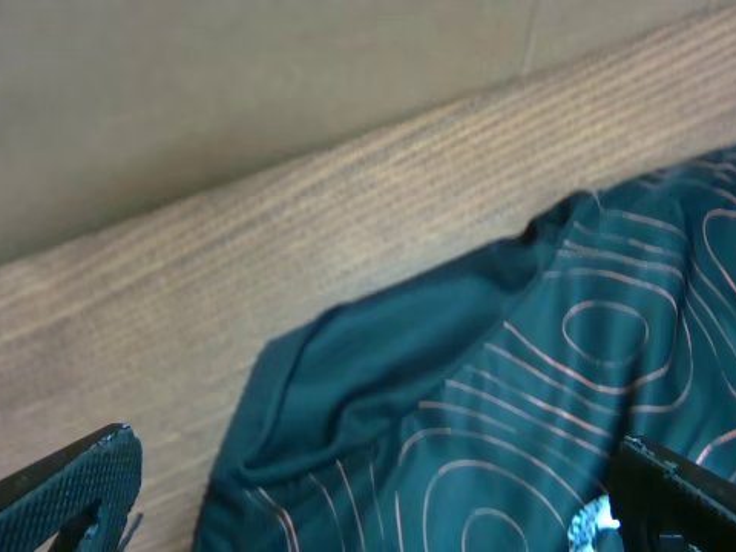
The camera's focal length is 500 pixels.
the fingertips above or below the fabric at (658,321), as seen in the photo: below
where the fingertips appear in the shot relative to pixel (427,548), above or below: above
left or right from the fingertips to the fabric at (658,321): right
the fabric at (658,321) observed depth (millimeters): 212
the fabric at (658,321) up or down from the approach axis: down
